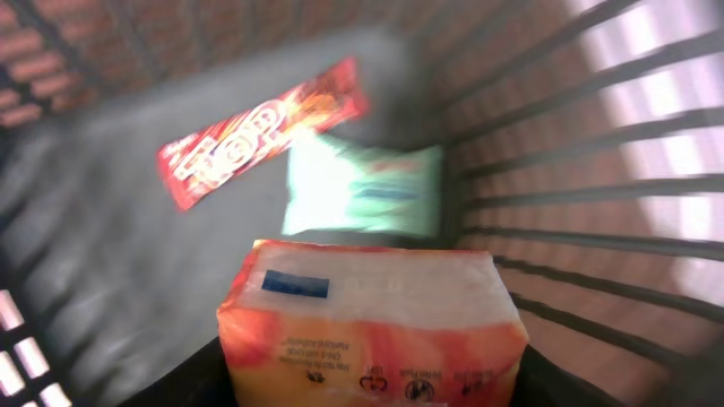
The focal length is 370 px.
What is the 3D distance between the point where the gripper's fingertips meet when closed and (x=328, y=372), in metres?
0.034

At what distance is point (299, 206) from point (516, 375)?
25.5cm

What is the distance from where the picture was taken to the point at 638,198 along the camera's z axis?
0.716 ft

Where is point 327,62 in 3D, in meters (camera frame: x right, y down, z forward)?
(-0.033, -0.125, 0.325)

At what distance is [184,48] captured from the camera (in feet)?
0.821

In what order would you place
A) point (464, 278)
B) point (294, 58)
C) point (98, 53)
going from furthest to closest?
1. point (294, 58)
2. point (98, 53)
3. point (464, 278)

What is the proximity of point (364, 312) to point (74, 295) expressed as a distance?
11.73 inches

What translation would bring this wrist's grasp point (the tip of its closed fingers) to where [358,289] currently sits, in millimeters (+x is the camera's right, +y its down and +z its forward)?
(0, -18, -26)

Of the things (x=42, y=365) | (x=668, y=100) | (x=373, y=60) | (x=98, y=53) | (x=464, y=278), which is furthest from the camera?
(x=373, y=60)

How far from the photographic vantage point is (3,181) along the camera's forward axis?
256 mm

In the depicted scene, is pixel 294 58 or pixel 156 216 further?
pixel 294 58

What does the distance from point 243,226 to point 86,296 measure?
122 mm

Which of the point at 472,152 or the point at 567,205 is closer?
the point at 567,205

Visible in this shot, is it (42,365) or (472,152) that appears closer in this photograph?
(42,365)

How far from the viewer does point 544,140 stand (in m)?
0.262

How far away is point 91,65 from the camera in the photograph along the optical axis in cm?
22.4

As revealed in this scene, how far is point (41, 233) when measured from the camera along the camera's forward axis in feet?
0.859

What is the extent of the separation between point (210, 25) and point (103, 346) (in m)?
0.245

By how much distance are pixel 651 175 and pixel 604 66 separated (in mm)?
68

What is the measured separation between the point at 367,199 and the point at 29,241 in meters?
0.248

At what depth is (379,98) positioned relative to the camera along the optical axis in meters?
0.340

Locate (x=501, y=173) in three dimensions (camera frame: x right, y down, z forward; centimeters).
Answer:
(11.6, -2.6, 31.1)

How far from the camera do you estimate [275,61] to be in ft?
1.020

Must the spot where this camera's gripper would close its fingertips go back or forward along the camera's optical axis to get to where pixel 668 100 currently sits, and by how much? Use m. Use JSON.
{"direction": "forward", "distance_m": 0.093}

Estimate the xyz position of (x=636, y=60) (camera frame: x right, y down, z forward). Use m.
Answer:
(0.144, -0.076, 0.193)

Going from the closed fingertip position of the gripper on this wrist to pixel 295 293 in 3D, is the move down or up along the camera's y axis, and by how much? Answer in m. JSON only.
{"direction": "up", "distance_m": 0.017}

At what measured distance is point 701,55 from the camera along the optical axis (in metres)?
0.171
